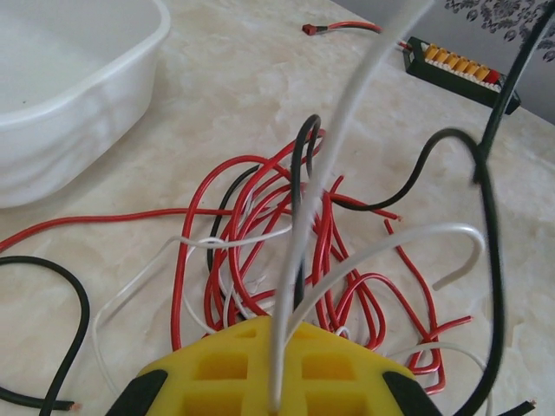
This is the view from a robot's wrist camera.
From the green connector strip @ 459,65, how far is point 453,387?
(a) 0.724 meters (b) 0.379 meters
(b) 0.379 meters
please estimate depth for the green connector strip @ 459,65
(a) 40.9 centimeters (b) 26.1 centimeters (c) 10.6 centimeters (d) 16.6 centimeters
(a) 40.9 centimeters
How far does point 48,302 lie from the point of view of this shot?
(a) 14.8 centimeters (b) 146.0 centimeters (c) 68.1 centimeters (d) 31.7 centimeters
(a) 14.8 centimeters
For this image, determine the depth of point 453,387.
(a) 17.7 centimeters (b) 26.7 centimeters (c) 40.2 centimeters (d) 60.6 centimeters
(a) 17.7 centimeters
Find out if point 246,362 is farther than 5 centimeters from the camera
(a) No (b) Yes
(b) Yes
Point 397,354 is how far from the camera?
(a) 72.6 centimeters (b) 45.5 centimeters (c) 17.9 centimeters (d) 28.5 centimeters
(c) 17.9 centimeters
